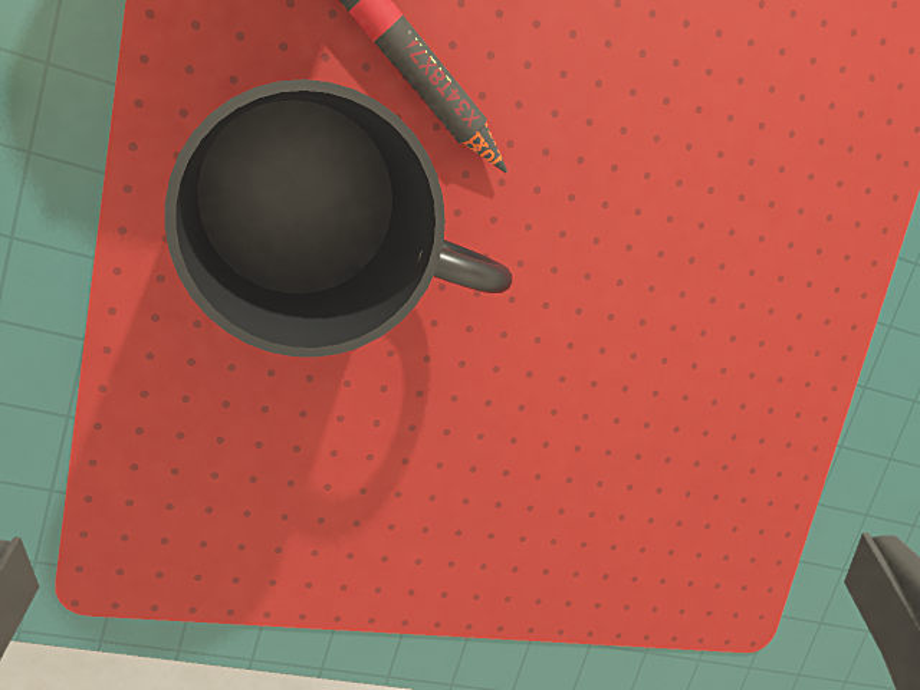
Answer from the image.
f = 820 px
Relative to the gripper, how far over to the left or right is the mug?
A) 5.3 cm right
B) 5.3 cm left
B
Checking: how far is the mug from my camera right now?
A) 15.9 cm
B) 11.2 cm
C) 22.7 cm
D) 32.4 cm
D
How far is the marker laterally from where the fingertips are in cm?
0.7 cm left.
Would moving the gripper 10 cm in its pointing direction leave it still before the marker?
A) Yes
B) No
A
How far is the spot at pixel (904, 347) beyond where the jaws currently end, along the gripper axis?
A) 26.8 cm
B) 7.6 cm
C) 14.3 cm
A
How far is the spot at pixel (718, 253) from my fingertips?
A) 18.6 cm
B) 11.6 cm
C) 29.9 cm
C
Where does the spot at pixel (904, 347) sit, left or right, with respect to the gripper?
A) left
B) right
B
